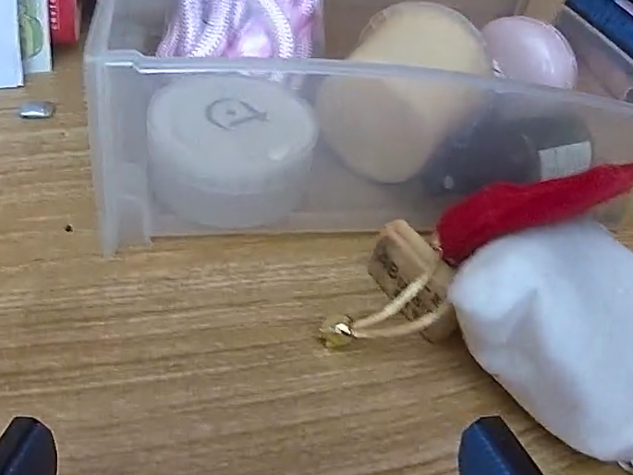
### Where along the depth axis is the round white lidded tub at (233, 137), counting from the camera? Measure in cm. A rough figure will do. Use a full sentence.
The round white lidded tub at (233, 137) lies at roughly 17 cm from the camera.

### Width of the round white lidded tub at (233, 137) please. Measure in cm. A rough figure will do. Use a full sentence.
Side to side, the width of the round white lidded tub at (233, 137) is about 5 cm.

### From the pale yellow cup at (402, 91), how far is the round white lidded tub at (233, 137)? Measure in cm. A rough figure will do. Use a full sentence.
Between the pale yellow cup at (402, 91) and the round white lidded tub at (233, 137), the distance is 5 cm.

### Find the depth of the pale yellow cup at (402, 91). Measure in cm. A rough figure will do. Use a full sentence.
The pale yellow cup at (402, 91) is at a depth of 17 cm.

